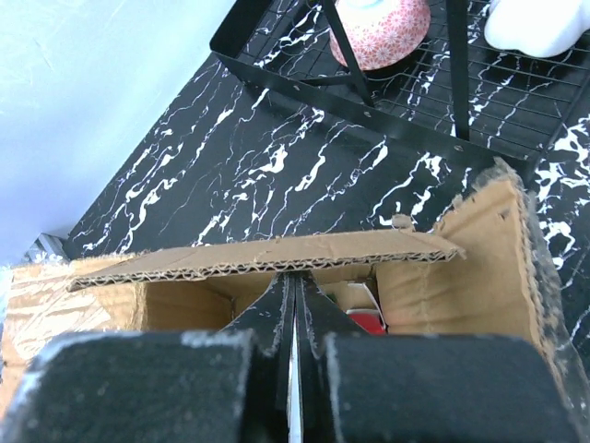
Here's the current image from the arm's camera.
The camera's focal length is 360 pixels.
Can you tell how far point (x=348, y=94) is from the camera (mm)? 439 mm from the camera.
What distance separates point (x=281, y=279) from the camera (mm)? About 126 mm.
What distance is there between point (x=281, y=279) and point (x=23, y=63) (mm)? Looks like 535 mm.
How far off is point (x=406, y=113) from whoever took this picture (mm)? 406 mm or so.
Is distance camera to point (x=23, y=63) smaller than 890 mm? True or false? true
